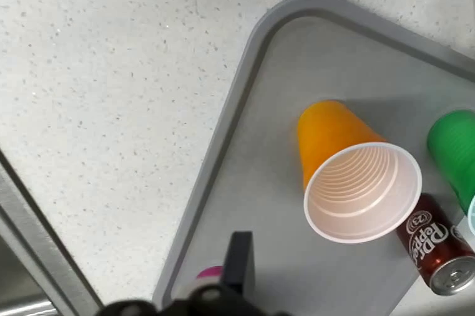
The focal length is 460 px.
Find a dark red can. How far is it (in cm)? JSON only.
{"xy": [445, 259], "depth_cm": 43.4}
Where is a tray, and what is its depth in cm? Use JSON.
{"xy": [326, 52], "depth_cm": 39.9}
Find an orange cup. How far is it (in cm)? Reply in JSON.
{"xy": [362, 177], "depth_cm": 40.7}
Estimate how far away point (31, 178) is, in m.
0.42
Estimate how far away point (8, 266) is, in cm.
63.1
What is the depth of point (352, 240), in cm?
37.2
